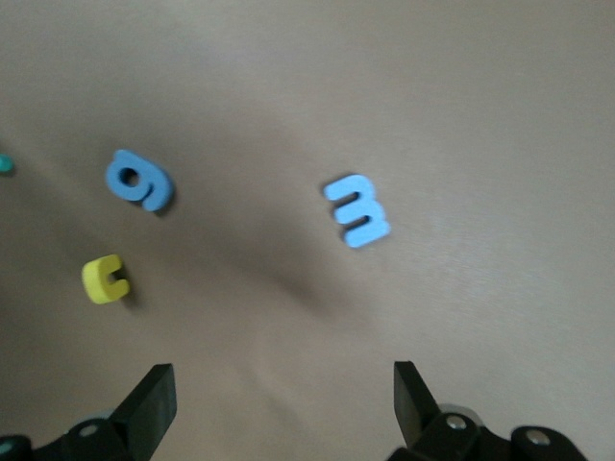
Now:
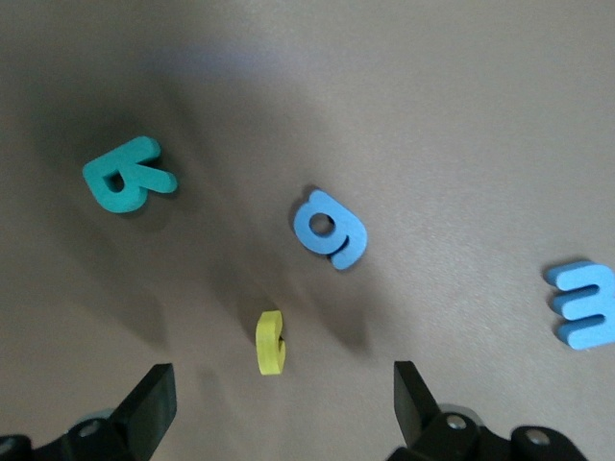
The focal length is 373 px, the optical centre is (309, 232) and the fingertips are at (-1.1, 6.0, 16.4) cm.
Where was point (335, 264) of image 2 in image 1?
[146, 207]
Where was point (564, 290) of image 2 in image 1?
[334, 200]
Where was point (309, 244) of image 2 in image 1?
[122, 194]
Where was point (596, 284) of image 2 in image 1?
[357, 191]
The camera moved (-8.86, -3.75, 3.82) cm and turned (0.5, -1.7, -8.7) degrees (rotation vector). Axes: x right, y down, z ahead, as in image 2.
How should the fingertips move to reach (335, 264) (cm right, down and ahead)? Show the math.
Match in image 1: (146, 207)
Lens distortion: small
Without the rotation = (146, 207) rotated by (-0.5, 1.7, 8.7) degrees = (164, 187)
Shift in x = 164 - 335 = -171 px
Pixels from centre = 164 - 309 = -145 px
Depth = (focal length * move right - pixels from centre * move ahead) / shift = (373 * (-8.86) - (-145) * 3.82) / (-171) = (-3304.78 - (-553.9)) / (-171) = -2750.88 / (-171) = 16.1 cm
Right of the camera = (x - centre x) * depth / focal length = (335 - 309) * 16.1 / 373 = 1.1 cm
Down from the camera = (y - centre y) * depth / focal length = (264 - 232) * 16.1 / 373 = 1.4 cm
Offset = (right, down, depth) - fingertips = (1.1, 1.4, 16.1) - (-1.1, 6.0, 16.4) = (2.2, -4.6, -0.3) cm
Between the fingers? no
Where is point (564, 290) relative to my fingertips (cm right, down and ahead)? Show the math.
Match in image 1: (334, 200)
Lens distortion: small
Without the rotation = (334, 200) rotated by (-0.5, 1.7, 8.7) degrees = (349, 208)
Shift in x = 349 - 564 = -215 px
Pixels from centre = 349 - 309 = 40 px
Depth = (focal length * move right - pixels from centre * move ahead) / shift = (373 * (-8.86) - 40 * 3.82) / (-215) = (-3304.78 - 152.8) / (-215) = -3457.58 / (-215) = 16.1 cm
Right of the camera ≈ 11.2 cm
Down from the camera ≈ 2.5 cm
Offset = (right, down, depth) - fingertips = (11.2, 2.5, 16.1) - (-1.1, 6.0, 16.4) = (12.3, -3.5, -0.3) cm
Between the fingers? no
